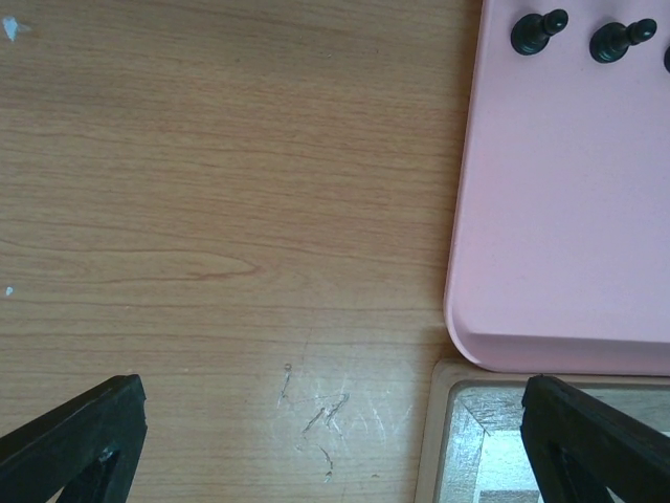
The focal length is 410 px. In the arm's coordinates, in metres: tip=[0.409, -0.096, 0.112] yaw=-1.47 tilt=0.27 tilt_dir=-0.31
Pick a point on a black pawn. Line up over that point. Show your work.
Black pawn: at (610, 42)
Spot straight below the gripper: (311, 288)
Gap right in the picture ≈ 0.125 m
Gap up in the picture ≈ 0.107 m
Picture right, in the arm's axes = (cos(yaw), sin(yaw)) = (cos(-1.47), sin(-1.47)) = (0.101, -0.995)
Picture up, in the arm's axes = (-sin(yaw), cos(yaw)) = (0.995, 0.101)
Move = gap right * picture right + gap up * picture up = 0.125 * (0.101, -0.995) + 0.107 * (0.995, 0.101) = (0.119, -0.114) m
Target = tip + move = (0.409, -0.096) + (0.119, -0.114) = (0.528, -0.210) m
Distance to move = sqrt(0.119^2 + (-0.114)^2) = 0.165 m
Lined up to begin with (within 0.02 m)? 0.165 >= 0.02, so no
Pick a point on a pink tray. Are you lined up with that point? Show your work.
Pink tray: at (559, 278)
Spot straight below the gripper: (311, 288)
Gap right in the picture ≈ 0.121 m
Gap up in the picture ≈ 0.003 m
Picture right, in the arm's axes = (cos(yaw), sin(yaw)) = (cos(-1.47), sin(-1.47)) = (0.101, -0.995)
Picture up, in the arm's axes = (-sin(yaw), cos(yaw)) = (0.995, 0.101)
Move = gap right * picture right + gap up * picture up = 0.121 * (0.101, -0.995) + 0.003 * (0.995, 0.101) = (0.015, -0.120) m
Target = tip + move = (0.409, -0.096) + (0.015, -0.120) = (0.424, -0.216) m
Distance to move = sqrt(0.015^2 + (-0.120)^2) = 0.121 m
Lined up (within 0.02 m)? 0.121 >= 0.02, so no
